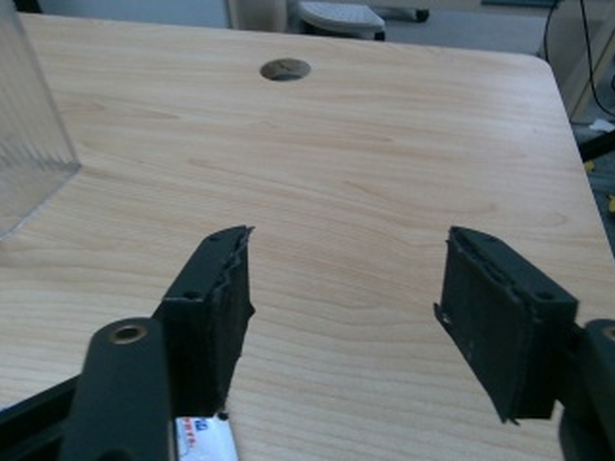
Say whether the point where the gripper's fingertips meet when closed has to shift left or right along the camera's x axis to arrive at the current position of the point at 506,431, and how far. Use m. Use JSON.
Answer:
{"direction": "right", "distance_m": 0.073}

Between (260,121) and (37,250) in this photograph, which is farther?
(260,121)

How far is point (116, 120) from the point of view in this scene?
0.347 meters

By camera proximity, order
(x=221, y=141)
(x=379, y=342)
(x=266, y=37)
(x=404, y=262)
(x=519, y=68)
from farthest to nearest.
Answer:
(x=266, y=37)
(x=519, y=68)
(x=221, y=141)
(x=404, y=262)
(x=379, y=342)

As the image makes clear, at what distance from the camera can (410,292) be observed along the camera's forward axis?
0.221 meters

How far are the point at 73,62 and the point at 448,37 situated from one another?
1753 mm

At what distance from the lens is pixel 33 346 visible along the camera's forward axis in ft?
0.671

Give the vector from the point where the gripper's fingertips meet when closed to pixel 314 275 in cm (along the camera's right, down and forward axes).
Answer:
(-0.6, 1.8, 11.8)

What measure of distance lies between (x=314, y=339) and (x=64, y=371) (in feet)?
0.388

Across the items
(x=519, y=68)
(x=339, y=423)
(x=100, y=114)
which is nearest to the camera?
(x=339, y=423)

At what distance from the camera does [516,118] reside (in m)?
0.335

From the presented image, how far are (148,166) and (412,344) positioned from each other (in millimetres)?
218

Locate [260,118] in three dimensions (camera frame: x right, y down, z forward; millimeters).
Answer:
(-39, -92, 343)

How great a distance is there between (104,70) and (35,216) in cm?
21.2

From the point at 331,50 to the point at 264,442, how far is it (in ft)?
1.241

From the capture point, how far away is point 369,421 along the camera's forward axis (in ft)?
0.579

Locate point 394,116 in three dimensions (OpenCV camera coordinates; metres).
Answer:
(0.071, -0.093, 0.340)

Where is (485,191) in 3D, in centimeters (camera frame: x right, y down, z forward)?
(11.8, -2.6, 27.5)

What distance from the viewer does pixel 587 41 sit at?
1.107m

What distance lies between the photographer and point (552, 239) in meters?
0.244

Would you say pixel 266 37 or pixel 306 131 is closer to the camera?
pixel 306 131

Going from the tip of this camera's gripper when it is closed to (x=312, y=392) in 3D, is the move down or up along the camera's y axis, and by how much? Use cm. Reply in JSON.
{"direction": "down", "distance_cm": 6.6}

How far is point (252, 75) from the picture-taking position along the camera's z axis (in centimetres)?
39.6

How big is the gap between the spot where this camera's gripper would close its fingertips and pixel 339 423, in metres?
0.099

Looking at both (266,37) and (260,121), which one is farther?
(266,37)

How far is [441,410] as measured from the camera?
0.179 metres

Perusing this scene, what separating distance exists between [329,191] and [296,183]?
23 mm
